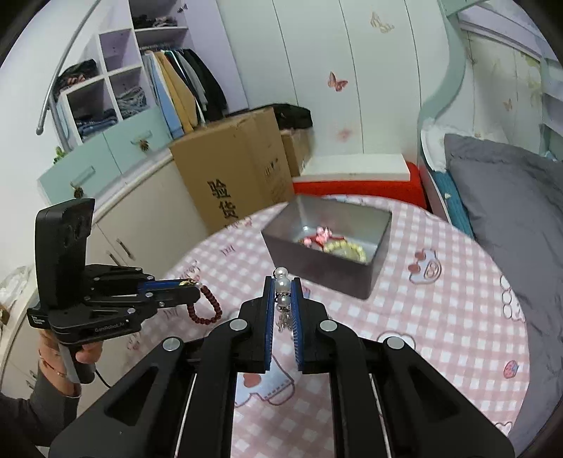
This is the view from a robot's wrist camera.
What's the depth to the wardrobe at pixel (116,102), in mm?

Close to 678 mm.

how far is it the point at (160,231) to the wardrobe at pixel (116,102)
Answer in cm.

~69.6 cm

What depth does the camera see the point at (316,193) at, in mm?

The depth is 1226 mm.

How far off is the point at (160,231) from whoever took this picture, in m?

Somewhere near 0.937 m.

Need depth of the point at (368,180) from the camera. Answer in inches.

43.2 in or so.

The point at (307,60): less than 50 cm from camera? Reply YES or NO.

NO

